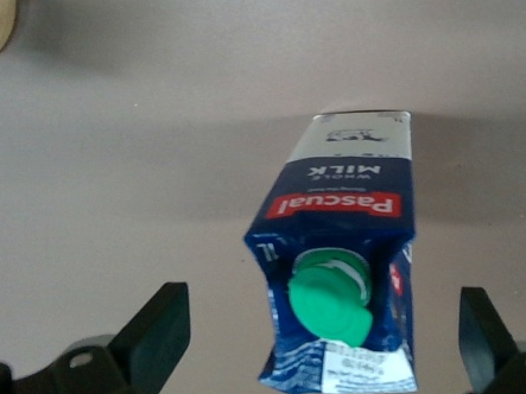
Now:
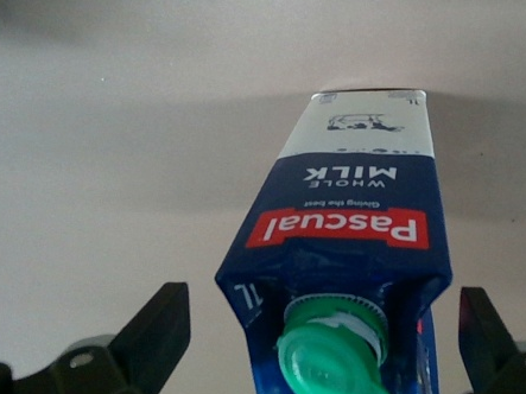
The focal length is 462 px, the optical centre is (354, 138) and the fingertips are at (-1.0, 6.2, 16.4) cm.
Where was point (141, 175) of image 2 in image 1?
[161, 186]
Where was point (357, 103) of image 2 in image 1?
[352, 122]
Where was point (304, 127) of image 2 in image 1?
[308, 140]
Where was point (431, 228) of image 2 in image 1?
[403, 204]
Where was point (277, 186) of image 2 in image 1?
[287, 180]
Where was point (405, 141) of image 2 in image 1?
[388, 148]
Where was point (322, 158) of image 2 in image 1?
[322, 160]
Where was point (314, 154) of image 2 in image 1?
[315, 158]
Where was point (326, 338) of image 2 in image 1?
[324, 276]
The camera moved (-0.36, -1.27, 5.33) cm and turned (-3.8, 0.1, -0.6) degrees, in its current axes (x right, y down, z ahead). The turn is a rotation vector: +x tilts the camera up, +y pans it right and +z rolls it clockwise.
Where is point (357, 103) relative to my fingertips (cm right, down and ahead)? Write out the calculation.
In image 1: (352, 122)
Lens distortion: small
Without the rotation = (352, 122) rotated by (3.8, -0.1, 0.6) degrees = (352, 91)
Parallax in y = 91 - 103 = -12 px
Pixels from centre = 91 - 138 = -47 px
Depth = (focal length × move down - pixels from centre × move ahead) / parallax = (462 × (-1.27) - (-47) × 5.33) / (-12) = (-586.74 - (-250.51)) / (-12) = -336.23 / (-12) = 28.0 cm
Right of the camera = (x - centre x) × depth / focal length = (357 - 354) × 28.0 / 462 = 0.2 cm
Down from the camera = (y - centre y) × depth / focal length = (103 - 138) × 28.0 / 462 = -2.1 cm
From the fingertips = (right, down, depth) - fingertips = (0.2, -2.1, 28.0) - (-1.0, 6.2, 16.4) = (1.2, -8.3, 11.6) cm
If I closed now, would that point be between the fingertips? no
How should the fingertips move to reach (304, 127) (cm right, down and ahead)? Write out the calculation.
In image 1: (308, 140)
Lens distortion: small
Without the rotation = (308, 140) rotated by (3.8, -0.1, 0.6) degrees = (307, 109)
Parallax in y = 109 - 127 = -18 px
Pixels from centre = 109 - 138 = -29 px
Depth = (focal length × move down - pixels from centre × move ahead) / parallax = (462 × (-1.27) - (-29) × 5.33) / (-18) = (-586.74 - (-154.57)) / (-18) = -432.17 / (-18) = 24.0 cm
Right of the camera = (x - centre x) × depth / focal length = (304 - 354) × 24.0 / 462 = -2.6 cm
Down from the camera = (y - centre y) × depth / focal length = (127 - 138) × 24.0 / 462 = -0.6 cm
From the fingertips = (right, down, depth) - fingertips = (-2.6, -0.6, 24.0) - (-1.0, 6.2, 16.4) = (-1.6, -6.8, 7.6) cm
If I closed now, would that point be between the fingertips? no
